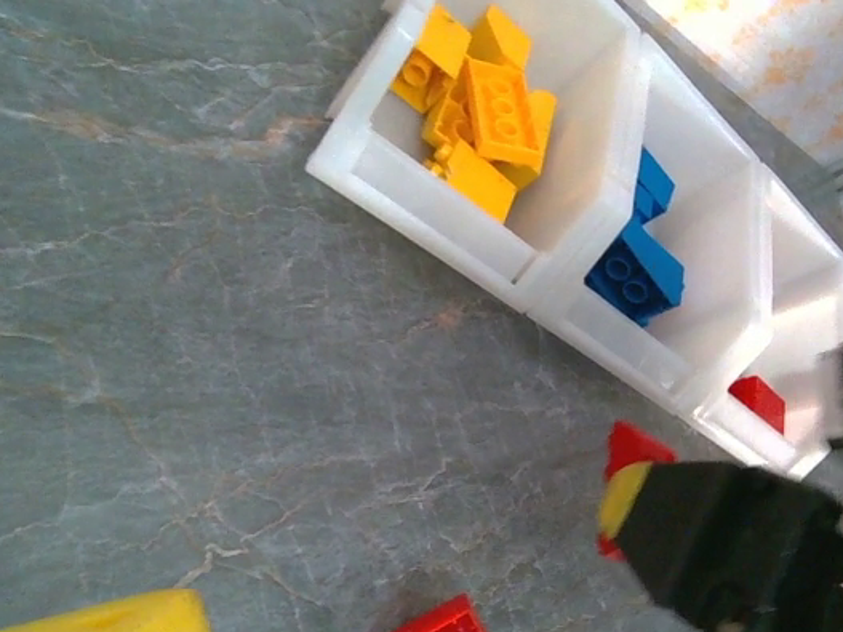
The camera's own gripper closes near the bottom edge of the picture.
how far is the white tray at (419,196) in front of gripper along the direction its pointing 209 mm
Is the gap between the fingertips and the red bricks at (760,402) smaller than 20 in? Yes
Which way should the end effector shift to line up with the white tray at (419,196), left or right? Left
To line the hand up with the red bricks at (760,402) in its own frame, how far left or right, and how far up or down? 166 mm right, then 122 mm down
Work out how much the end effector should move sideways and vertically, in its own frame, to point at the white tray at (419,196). 41 mm left, then 28 mm up
